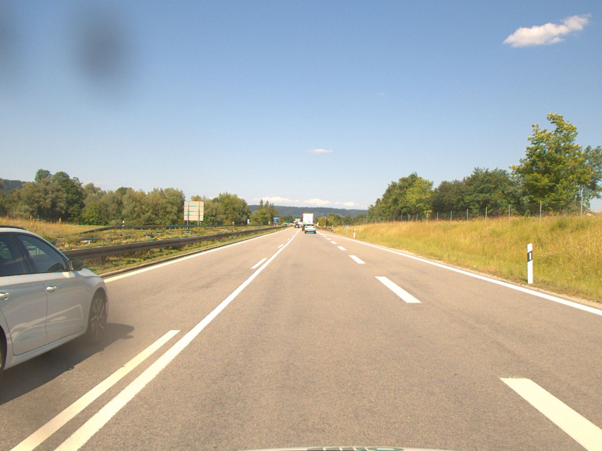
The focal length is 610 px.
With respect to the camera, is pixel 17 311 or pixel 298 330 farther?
pixel 298 330

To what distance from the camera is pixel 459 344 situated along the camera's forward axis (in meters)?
7.82

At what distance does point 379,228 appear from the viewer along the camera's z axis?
75.9 metres

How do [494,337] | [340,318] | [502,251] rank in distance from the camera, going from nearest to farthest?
[494,337] < [340,318] < [502,251]

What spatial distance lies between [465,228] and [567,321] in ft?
109

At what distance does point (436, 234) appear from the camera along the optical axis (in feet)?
144

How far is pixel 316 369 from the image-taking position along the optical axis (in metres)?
6.38

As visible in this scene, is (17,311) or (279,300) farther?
(279,300)

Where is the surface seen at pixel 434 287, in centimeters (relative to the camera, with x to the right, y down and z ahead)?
(324, 144, 1465)

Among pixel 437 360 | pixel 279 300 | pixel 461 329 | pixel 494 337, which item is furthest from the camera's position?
pixel 279 300

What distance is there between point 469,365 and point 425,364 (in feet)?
1.55

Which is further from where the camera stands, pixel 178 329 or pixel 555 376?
pixel 178 329

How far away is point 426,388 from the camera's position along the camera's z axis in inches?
224

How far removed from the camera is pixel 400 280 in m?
16.6

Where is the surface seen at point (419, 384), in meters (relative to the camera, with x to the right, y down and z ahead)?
(1.14, 1.46, 5.82)

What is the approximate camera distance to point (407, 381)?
5927mm

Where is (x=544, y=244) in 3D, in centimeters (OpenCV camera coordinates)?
(1063, 81, 2617)

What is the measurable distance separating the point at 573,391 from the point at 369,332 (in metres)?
3.42

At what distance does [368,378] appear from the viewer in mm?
6051

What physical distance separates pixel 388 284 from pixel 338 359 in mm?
8602

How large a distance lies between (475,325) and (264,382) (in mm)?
4488

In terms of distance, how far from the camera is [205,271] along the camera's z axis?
19148 millimetres

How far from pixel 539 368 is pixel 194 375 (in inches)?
143
